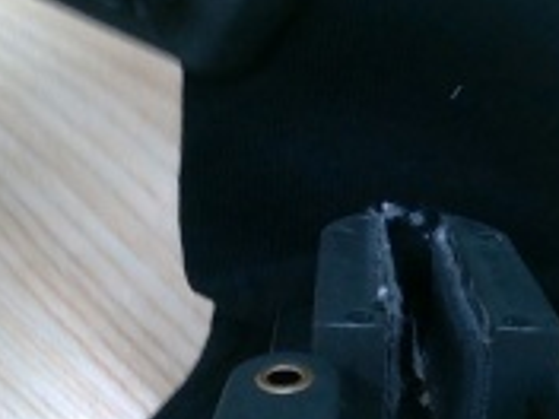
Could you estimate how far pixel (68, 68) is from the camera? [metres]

0.225 m

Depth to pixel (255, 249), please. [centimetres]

11.6 cm

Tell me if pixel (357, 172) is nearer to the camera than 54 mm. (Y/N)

N

